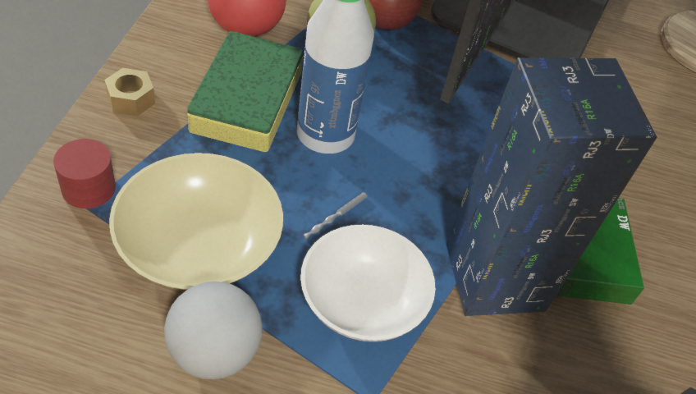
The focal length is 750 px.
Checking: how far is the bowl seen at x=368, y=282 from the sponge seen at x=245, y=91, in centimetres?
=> Approx. 21.0 cm
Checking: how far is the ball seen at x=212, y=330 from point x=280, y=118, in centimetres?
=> Approx. 25.5 cm
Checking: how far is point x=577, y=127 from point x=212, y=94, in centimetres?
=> Approx. 34.3 cm
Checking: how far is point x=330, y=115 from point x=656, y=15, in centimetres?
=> Approx. 47.1 cm
